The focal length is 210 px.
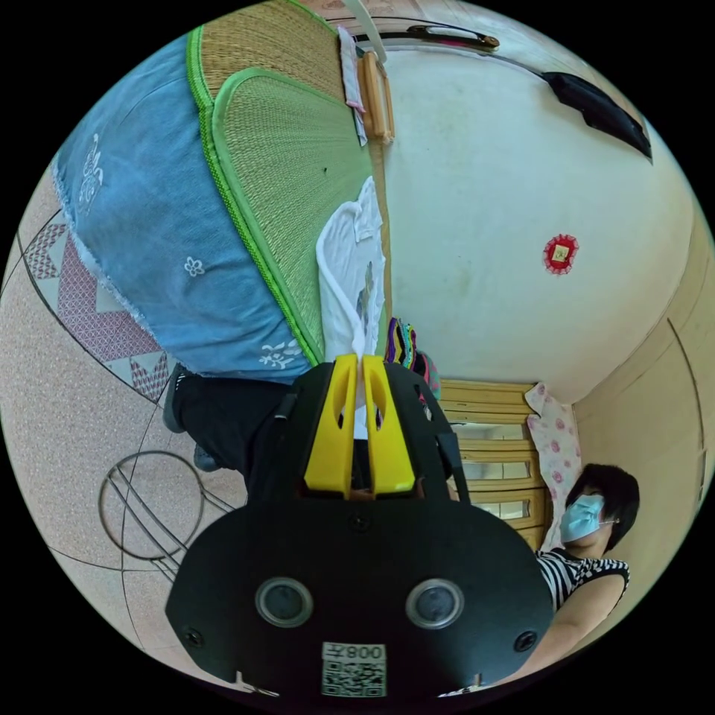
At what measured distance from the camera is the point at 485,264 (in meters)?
0.98

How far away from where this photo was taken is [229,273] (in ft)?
0.54

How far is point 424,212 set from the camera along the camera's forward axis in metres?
0.84

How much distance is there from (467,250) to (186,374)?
1340 millimetres

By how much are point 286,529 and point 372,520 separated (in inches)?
0.93

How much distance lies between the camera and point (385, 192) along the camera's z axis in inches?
29.99

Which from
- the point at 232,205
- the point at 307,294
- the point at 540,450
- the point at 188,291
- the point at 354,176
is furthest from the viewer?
the point at 540,450

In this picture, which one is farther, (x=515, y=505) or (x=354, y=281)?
(x=515, y=505)

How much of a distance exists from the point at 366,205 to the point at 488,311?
3.714 feet

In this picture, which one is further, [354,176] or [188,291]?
[354,176]

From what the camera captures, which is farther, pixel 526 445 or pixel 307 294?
pixel 526 445

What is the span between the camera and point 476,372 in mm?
1811

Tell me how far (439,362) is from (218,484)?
1795 millimetres

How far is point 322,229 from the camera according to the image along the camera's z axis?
0.28m

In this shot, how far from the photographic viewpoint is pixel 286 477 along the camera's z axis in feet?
0.20

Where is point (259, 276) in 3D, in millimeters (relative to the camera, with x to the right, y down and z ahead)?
(-97, -83, 179)

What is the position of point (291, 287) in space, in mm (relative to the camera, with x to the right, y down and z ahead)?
(-78, -84, 220)

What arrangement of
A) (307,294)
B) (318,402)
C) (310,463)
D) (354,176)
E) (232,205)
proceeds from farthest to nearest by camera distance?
1. (354,176)
2. (307,294)
3. (232,205)
4. (318,402)
5. (310,463)

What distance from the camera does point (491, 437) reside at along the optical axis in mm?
1594

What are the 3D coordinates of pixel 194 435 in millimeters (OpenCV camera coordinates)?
(-344, 151, 339)

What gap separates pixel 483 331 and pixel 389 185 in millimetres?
1165

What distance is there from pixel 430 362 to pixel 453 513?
167.4cm

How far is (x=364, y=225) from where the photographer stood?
0.50 metres
